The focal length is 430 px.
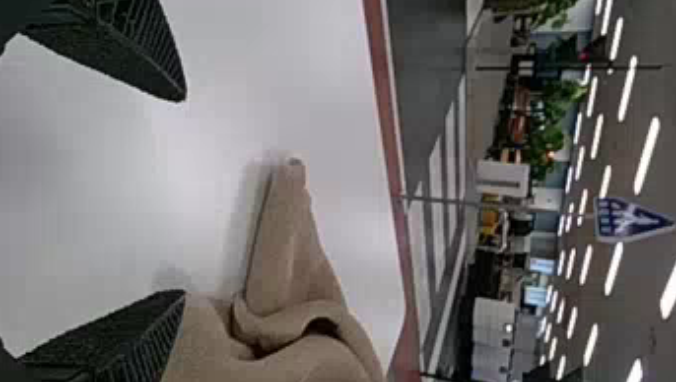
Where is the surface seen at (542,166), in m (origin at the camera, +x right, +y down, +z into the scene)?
(4.861, -0.586, 9.969)

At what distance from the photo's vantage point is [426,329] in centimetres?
544.1

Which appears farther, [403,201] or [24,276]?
[403,201]

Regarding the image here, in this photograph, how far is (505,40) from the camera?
30.310ft

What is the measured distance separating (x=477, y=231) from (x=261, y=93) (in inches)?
357.20

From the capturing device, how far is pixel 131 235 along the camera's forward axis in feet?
0.90

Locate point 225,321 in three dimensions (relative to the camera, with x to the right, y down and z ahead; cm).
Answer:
(-9.6, 11.2, 36.6)

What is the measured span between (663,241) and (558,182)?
20.568 feet

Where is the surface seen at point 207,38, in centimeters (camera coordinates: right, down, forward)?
(-9.9, -11.6, 32.8)

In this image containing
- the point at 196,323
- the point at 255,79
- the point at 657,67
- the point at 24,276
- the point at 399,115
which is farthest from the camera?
the point at 657,67

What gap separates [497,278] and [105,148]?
32.048 feet

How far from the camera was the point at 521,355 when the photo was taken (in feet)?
28.69

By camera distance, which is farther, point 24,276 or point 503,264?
point 503,264

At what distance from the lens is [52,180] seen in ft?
0.75

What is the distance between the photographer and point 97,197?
25.2 cm

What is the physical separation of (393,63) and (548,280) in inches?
321.45

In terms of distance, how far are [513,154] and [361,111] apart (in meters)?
9.58

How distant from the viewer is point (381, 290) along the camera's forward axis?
2.471ft

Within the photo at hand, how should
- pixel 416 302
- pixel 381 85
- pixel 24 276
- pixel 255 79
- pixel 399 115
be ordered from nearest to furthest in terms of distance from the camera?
pixel 24 276, pixel 255 79, pixel 381 85, pixel 399 115, pixel 416 302

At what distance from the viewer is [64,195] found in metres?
0.23

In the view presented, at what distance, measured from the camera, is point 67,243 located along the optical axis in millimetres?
240

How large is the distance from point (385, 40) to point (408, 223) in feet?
5.92

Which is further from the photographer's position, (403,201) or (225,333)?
(403,201)
